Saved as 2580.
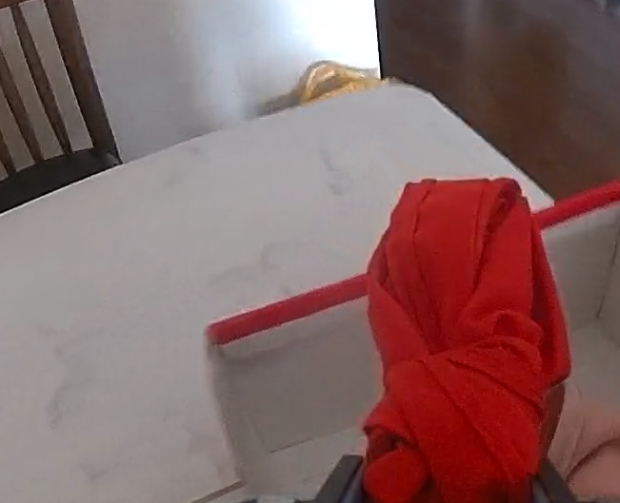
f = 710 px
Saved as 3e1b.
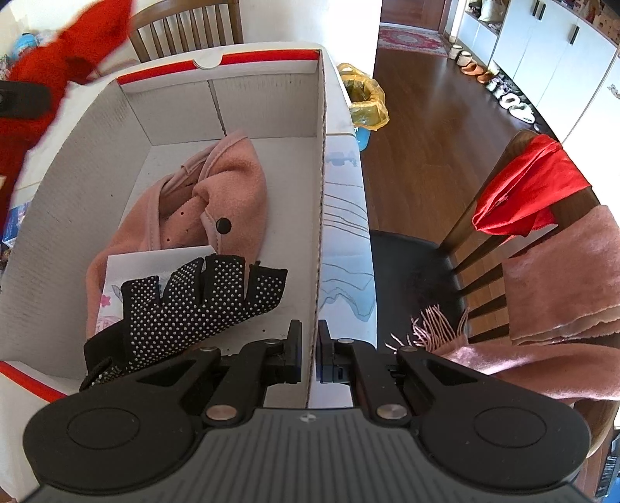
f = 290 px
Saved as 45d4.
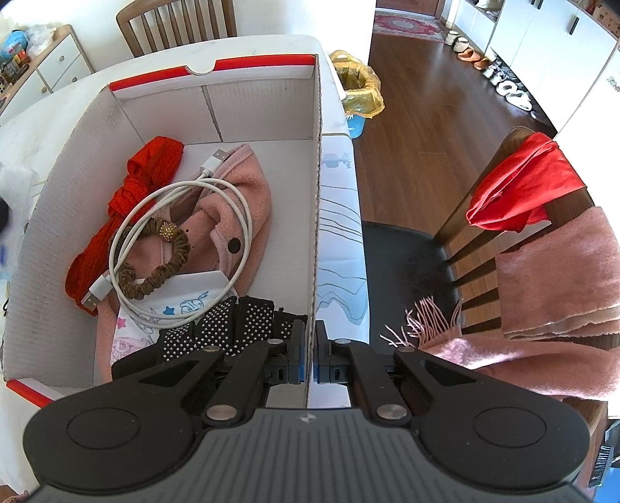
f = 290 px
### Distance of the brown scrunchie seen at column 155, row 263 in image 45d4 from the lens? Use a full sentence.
As far as I can tell, the brown scrunchie seen at column 155, row 263 in image 45d4 is 0.187 m from the camera.

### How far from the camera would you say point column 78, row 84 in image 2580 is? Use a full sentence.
Relative to the camera, point column 78, row 84 in image 2580 sits at a depth of 1.043 m.

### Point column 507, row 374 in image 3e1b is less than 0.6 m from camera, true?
yep

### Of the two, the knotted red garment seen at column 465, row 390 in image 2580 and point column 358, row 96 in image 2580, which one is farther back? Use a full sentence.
Of the knotted red garment seen at column 465, row 390 in image 2580 and point column 358, row 96 in image 2580, the camera is farther from point column 358, row 96 in image 2580.

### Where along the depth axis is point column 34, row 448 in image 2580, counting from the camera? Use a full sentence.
The picture puts point column 34, row 448 in image 2580 at a depth of 0.374 m.

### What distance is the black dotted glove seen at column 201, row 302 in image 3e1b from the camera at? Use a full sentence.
The black dotted glove seen at column 201, row 302 in image 3e1b lies at roughly 0.158 m from the camera.

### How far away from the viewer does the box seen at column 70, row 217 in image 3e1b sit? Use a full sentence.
The distance between the camera and the box seen at column 70, row 217 in image 3e1b comes out to 0.175 m.

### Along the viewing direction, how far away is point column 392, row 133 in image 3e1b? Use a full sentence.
Relative to the camera, point column 392, row 133 in image 3e1b sits at a depth of 1.273 m.

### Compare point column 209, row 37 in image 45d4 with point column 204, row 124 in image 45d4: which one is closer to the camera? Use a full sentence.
Of point column 209, row 37 in image 45d4 and point column 204, row 124 in image 45d4, the lower depth value goes to point column 204, row 124 in image 45d4.

